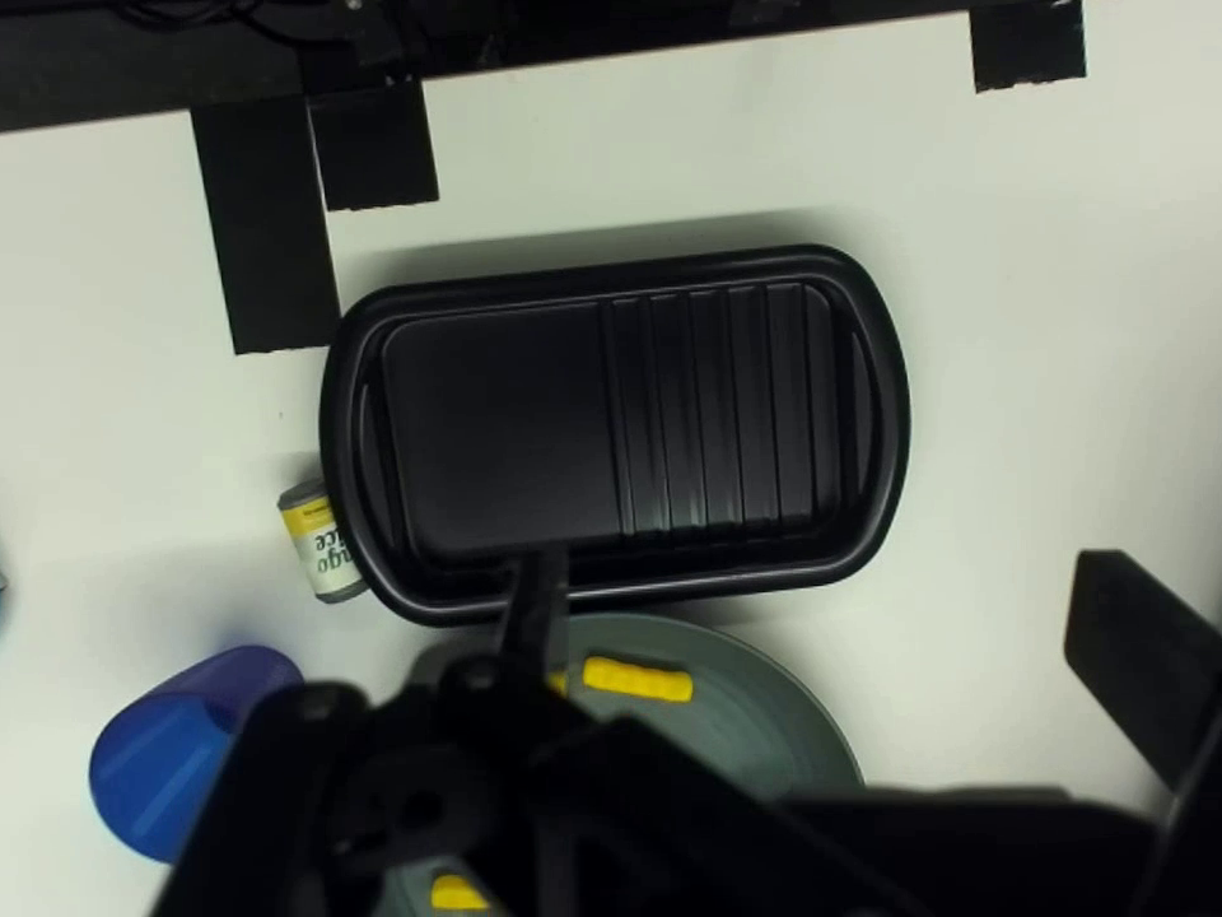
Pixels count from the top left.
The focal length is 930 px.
the move from the black tray at <633, 412> to the grey plate at <751, 727> in camera left/right, up/down, forward/back? (Unit: millimetres) Positive means right and up and forward.
Answer:
[+60, -158, +31]
With an aperture of 86 millimetres, is the gripper too narrow for the black tray at <633, 412>? Reply YES or NO.
Answer:
YES
